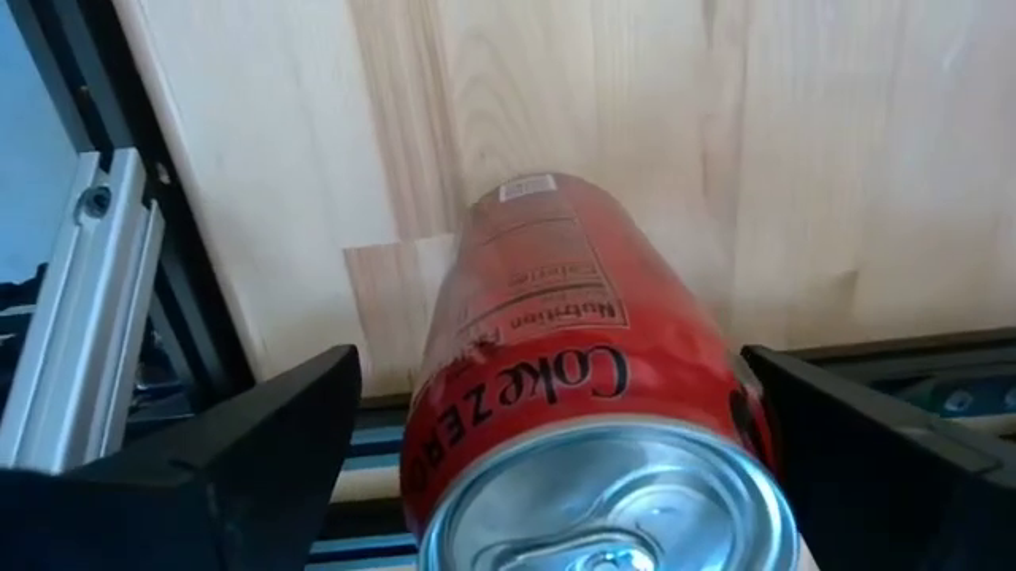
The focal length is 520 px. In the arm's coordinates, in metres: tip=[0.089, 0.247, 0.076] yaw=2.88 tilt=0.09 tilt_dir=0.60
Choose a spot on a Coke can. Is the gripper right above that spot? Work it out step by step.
Coke can: pixel (588, 414)
Where the gripper would land: (559, 374)
Offset right in the picture ~ 0.002 m
Offset up in the picture ~ 0.019 m (as if seen from straight overhead; perspective puts the point's pixel below the landing spot)
Picture right, in the arm's axes = (cos(yaw), sin(yaw)) = (cos(2.88), sin(2.88)) = (-0.966, 0.259)
Picture up, in the arm's axes = (-sin(yaw), cos(yaw)) = (-0.259, -0.966)
Move = offset right * picture right + offset up * picture up = 0.002 * (-0.966, 0.259) + 0.019 * (-0.259, -0.966) = (-0.007, -0.018) m
New position = tip + move = (0.089, 0.247) + (-0.007, -0.018) = (0.082, 0.229) m
Length of the move = sqrt((-0.007)**2 + (-0.018)**2) = 0.019 m
Lined up (within 0.02 m)? 0.019 < 0.02, so yes
